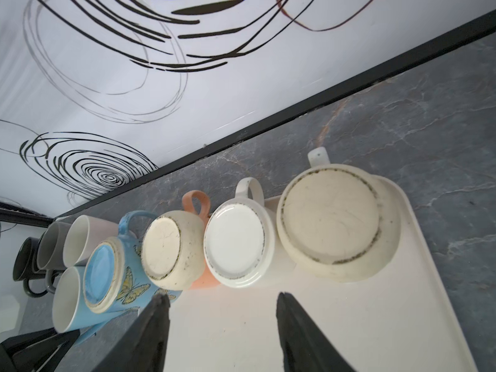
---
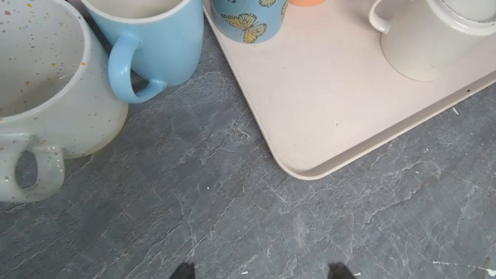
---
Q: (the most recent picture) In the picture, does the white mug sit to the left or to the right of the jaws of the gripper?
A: right
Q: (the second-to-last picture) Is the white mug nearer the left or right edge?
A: left
